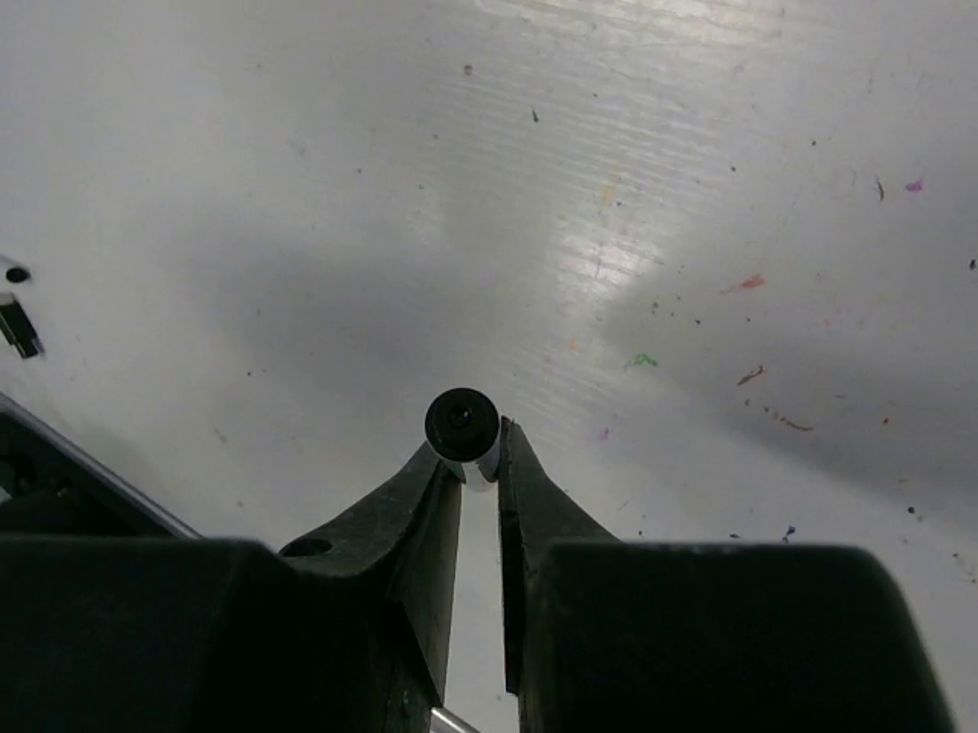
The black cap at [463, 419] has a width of 15 millimetres.
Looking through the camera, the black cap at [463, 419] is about 117 millimetres away.
